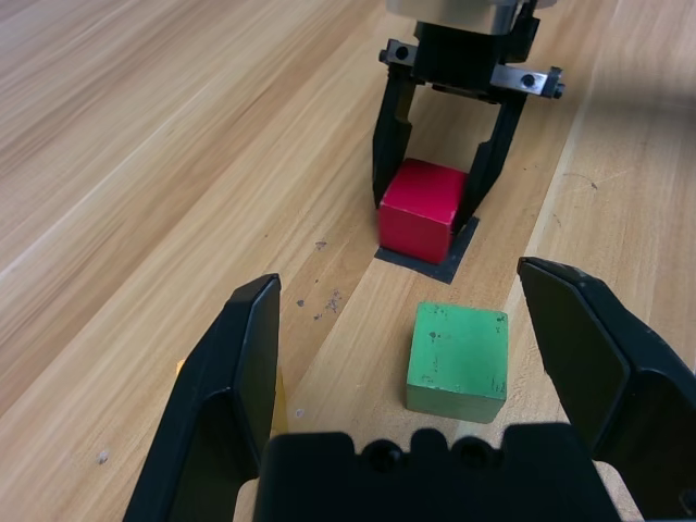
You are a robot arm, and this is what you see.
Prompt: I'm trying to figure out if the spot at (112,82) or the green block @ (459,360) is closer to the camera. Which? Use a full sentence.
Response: Depth-wise, of the spot at (112,82) and the green block @ (459,360), the nearer is the green block @ (459,360).

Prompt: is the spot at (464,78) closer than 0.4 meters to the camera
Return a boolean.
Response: True

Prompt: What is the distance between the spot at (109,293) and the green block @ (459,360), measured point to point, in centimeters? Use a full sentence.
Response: Between the spot at (109,293) and the green block @ (459,360), the distance is 22.0 centimeters.

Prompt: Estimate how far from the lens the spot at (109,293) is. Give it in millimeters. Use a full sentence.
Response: The distance from the camera to the spot at (109,293) is 272 millimeters.

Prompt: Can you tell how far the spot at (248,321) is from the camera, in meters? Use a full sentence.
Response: The spot at (248,321) lies at roughly 0.095 meters from the camera.

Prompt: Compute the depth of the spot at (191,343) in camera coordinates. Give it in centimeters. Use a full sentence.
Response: The camera is separated from the spot at (191,343) by 24.6 centimeters.

